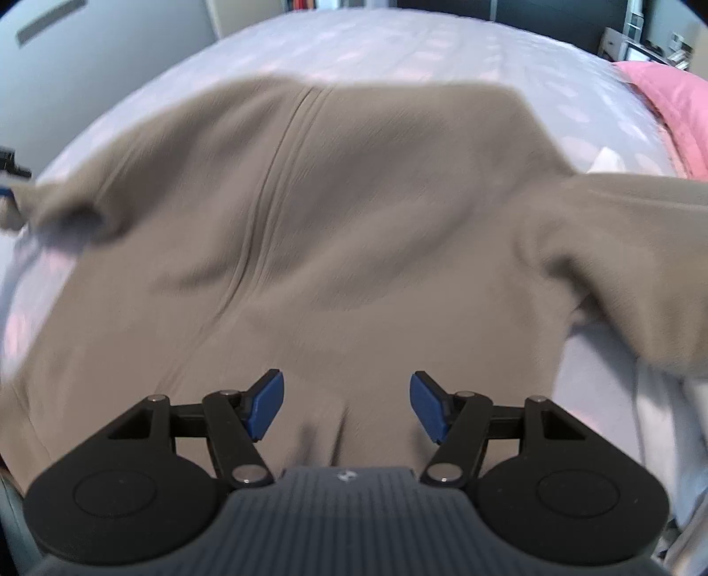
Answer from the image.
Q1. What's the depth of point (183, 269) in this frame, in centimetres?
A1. 29.5cm.

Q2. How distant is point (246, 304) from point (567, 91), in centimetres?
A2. 80.4cm.

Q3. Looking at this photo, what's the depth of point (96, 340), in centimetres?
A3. 26.5cm.

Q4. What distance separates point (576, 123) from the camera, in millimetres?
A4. 445mm.

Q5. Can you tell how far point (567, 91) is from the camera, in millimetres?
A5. 526mm.

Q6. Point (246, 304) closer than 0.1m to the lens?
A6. No.

